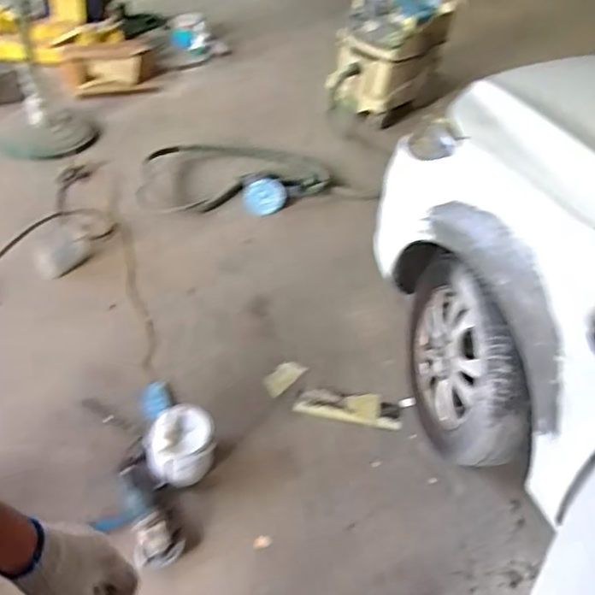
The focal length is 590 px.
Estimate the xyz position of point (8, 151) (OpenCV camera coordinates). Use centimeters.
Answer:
(-114.2, -57.7, 232.7)

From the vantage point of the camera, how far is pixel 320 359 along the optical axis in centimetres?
183.7

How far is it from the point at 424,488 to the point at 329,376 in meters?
0.437

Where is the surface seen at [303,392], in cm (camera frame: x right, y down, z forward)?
(1.9, 27.6, 170.1)

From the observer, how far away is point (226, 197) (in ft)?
7.359

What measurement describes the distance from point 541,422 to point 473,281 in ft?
1.211

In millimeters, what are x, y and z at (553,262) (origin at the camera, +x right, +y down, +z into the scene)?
(507, -70, 1165)

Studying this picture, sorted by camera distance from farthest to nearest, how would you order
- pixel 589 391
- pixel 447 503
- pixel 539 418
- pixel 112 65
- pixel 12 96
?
1. pixel 112 65
2. pixel 12 96
3. pixel 447 503
4. pixel 539 418
5. pixel 589 391

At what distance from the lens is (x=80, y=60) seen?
2592mm

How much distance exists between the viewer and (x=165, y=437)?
138.7 cm

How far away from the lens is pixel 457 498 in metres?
1.538

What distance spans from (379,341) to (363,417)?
26.8 centimetres

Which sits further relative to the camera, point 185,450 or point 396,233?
point 396,233

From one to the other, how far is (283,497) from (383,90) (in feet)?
6.417

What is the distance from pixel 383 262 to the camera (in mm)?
1669

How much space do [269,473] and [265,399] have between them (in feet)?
0.766

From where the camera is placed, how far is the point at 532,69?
1.757m

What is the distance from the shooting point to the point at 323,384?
179.3cm

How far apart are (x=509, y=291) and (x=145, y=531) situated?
95.1 cm

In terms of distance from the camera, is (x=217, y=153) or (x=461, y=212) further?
(x=217, y=153)

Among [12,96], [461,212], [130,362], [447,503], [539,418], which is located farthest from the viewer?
[12,96]

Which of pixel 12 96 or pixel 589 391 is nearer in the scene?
pixel 589 391

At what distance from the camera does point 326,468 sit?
1.533 m
